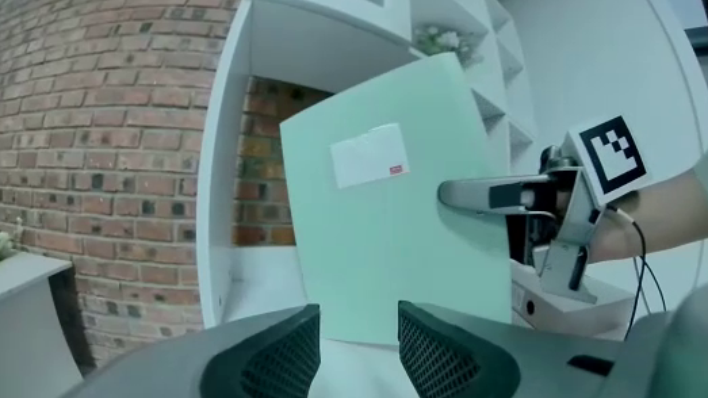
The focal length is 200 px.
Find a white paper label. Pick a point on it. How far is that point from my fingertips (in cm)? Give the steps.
Where the fingertips would meet: at (367, 298), depth ≈ 11.0 cm
White paper label: at (371, 156), depth ≈ 22.4 cm
Forward = object depth - fingertip depth = 22.4 - 11.0 = 11.4 cm
Right of the fingertips ≈ 1.3 cm
Down from the fingertips ≈ -10.7 cm
Straight-line distance = √(forward² + right² + down²) = √(11.4² + 1.3² + (-10.7)²) = 15.7 cm
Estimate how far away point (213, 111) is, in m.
0.211
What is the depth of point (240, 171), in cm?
49.6
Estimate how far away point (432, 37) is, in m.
0.546
